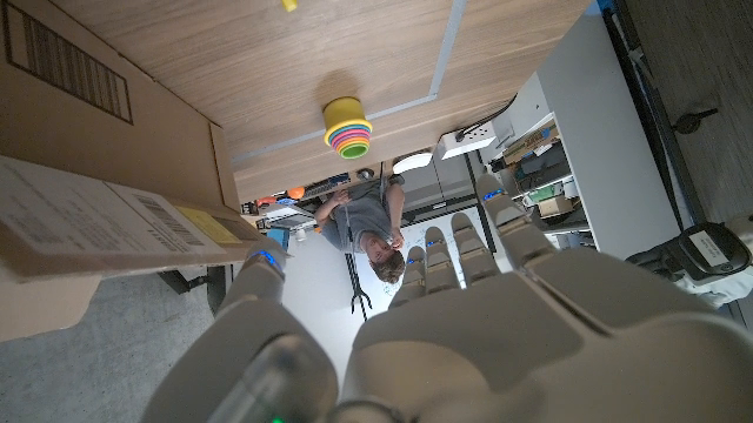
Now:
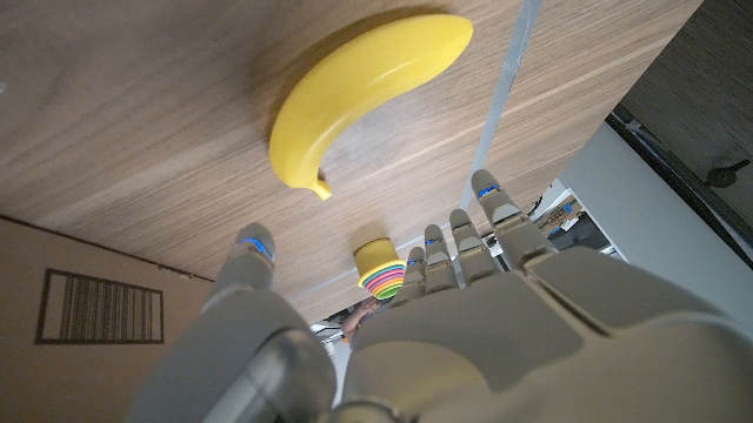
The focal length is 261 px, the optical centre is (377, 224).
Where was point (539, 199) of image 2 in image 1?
[513, 97]
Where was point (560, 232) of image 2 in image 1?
[532, 156]
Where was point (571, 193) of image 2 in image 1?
[552, 118]
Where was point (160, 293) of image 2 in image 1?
[124, 79]
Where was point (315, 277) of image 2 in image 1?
[284, 129]
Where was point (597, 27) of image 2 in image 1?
out of view
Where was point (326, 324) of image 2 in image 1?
[298, 210]
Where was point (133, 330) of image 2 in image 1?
[101, 99]
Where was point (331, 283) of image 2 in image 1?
[300, 143]
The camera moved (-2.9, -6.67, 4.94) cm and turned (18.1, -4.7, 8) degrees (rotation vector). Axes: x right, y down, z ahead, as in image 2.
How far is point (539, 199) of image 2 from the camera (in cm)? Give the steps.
Same point in image 1: (513, 97)
Lens distortion: small, but non-square pixels can throw off triangulation
Depth by eye ≈ 59.8 cm
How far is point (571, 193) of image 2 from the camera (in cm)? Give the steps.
Same point in image 1: (552, 118)
Lens distortion: small, but non-square pixels can throw off triangulation
Depth by eye ≈ 152.3 cm
